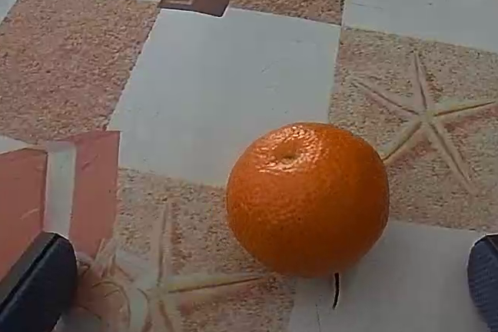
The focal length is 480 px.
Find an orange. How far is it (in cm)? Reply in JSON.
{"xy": [310, 188], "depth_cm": 9.1}
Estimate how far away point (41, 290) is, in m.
0.087
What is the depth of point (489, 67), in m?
0.147
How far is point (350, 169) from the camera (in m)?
0.094
